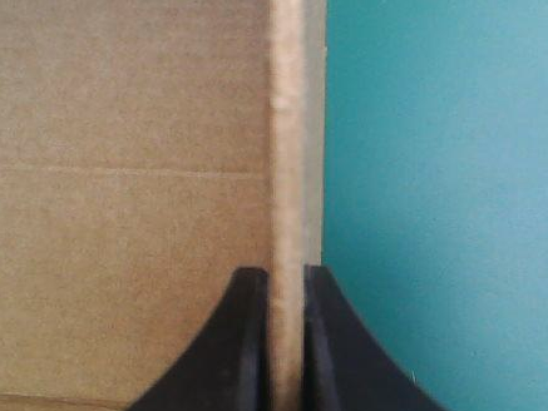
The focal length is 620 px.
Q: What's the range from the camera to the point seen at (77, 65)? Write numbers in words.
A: Eighteen centimetres.
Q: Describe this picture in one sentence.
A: A close-up view shows a flat brown surface like cardboard on the left, a blurry pale upright edge in the middle, a plain surface on the right, and dark gripper fingers at the bottom.
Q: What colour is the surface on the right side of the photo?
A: It is teal.
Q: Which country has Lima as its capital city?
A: Lima is the capital of Peru.
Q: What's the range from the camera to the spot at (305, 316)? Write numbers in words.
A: Ten centimetres.
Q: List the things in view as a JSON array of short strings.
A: ["brown cardboard-like surface", "blurry pale upright edge", "teal surface", "dark gripper fingers"]
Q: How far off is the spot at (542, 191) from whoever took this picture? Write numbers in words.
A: Thirty-seven centimetres.
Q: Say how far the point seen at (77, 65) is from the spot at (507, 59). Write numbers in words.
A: Thirty-one centimetres.
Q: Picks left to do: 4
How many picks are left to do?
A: There are 4 picks left to do.
